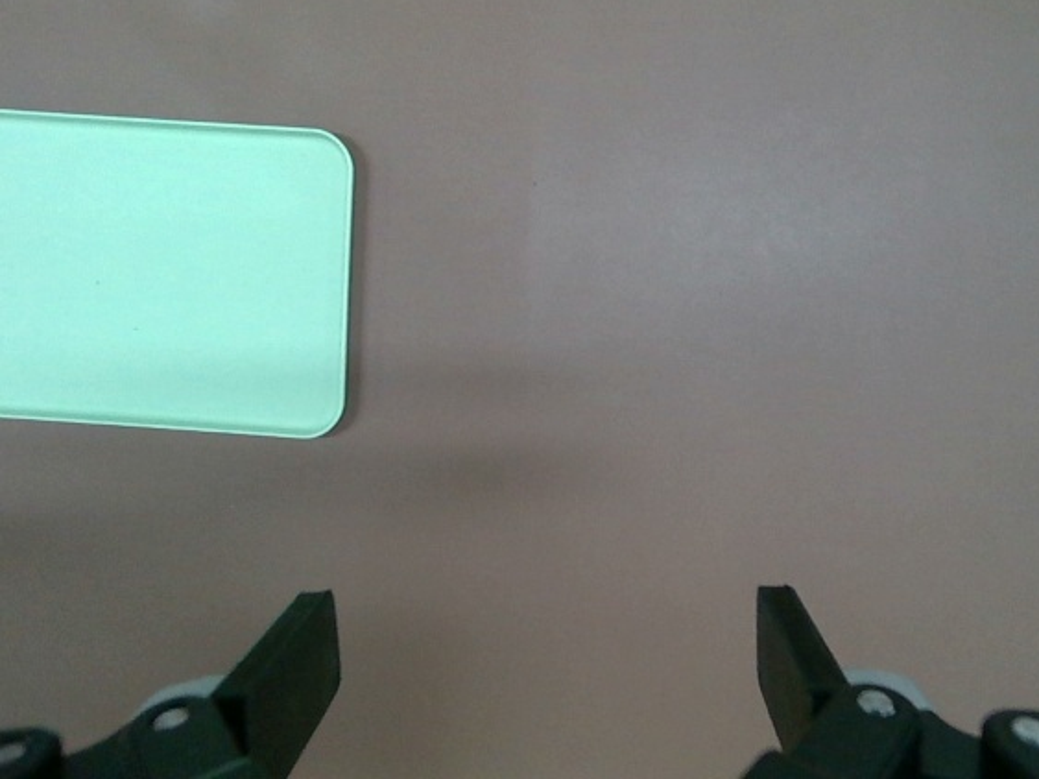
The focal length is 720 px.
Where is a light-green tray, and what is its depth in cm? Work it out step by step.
Position in the image: (174, 251)
Edges: (162, 427), (180, 123)
Apparent size = sqrt((180 - 162)^2 + (427 - 123)^2) = 305 px
True size ≈ 26.5 cm
Distance = focal length * true size / apparent size = 720 * 26.5 / 305 = 62.6 cm
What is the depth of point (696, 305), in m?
0.611
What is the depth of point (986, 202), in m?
0.598
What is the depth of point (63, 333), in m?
0.620
